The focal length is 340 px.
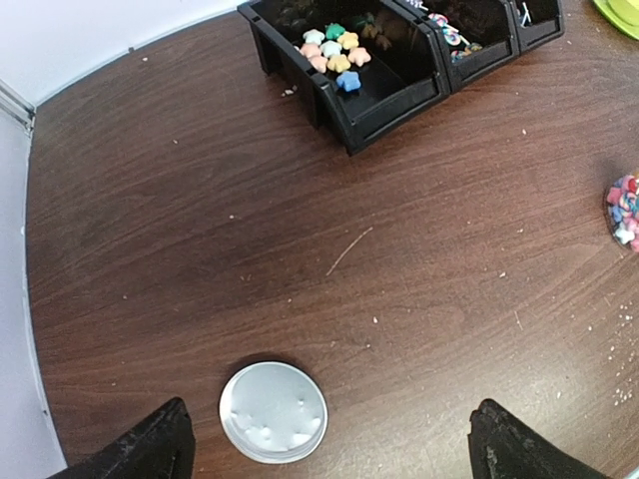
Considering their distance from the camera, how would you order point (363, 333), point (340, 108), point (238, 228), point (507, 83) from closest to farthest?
point (340, 108) < point (363, 333) < point (238, 228) < point (507, 83)

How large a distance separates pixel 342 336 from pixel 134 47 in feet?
1.545

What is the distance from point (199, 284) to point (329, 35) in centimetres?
29.6

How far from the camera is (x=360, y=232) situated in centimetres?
28.4

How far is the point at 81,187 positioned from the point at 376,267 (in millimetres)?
334

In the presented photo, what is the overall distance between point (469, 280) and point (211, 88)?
1.075ft

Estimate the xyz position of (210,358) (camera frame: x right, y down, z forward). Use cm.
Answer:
(-10.0, 9.3, 26.5)

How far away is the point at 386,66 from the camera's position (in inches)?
12.61

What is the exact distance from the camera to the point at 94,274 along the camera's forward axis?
0.285 m

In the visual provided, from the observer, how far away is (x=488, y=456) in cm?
7.8

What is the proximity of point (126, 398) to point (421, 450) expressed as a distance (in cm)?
27.1

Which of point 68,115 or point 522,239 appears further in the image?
point 68,115

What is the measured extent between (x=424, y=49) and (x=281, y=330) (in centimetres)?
27.3

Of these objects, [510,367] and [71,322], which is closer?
[510,367]

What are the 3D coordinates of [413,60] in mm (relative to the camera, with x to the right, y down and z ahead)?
(81, -180, 278)

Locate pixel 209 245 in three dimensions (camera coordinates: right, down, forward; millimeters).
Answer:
(-106, -3, 286)

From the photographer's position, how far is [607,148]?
0.297 m

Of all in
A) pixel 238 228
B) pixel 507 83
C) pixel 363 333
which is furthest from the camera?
pixel 507 83

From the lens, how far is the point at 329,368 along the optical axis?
0.854ft

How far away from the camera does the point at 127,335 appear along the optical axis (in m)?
0.271

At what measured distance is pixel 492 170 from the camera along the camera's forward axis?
0.961 feet

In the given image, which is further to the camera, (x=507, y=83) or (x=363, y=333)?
(x=507, y=83)

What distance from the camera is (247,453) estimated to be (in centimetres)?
23.5
